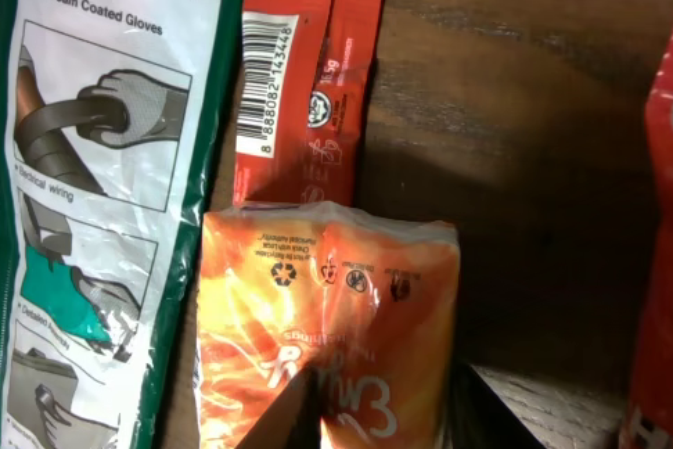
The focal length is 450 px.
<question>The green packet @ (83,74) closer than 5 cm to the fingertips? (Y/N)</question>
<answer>N</answer>
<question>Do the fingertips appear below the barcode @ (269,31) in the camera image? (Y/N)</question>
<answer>Y</answer>
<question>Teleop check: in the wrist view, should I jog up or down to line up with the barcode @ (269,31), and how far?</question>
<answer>7.2 cm up</answer>
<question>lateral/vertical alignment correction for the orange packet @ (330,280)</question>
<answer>0.8 cm to the left / 2.9 cm up</answer>
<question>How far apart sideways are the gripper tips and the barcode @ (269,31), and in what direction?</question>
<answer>2.4 cm to the left</answer>
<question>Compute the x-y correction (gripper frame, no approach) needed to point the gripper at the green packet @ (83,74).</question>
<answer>7.7 cm to the left / 6.2 cm up</answer>
